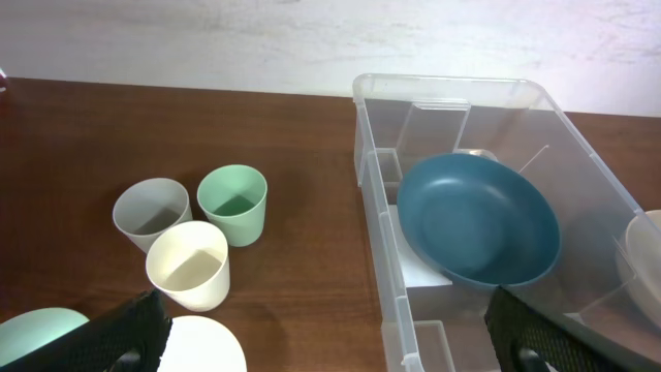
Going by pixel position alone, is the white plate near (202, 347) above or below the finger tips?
In the picture, the white plate near (202, 347) is below the finger tips.
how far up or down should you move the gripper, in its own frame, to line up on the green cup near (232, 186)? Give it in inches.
The gripper should go 4.4 in down.
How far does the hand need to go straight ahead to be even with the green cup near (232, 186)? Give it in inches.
12.0 in ahead.
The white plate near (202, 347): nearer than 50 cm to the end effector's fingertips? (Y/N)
Y
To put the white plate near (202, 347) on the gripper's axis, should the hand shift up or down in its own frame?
Move down.
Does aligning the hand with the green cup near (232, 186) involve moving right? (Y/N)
N
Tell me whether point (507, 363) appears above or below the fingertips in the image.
Point (507, 363) appears below the fingertips in the image.
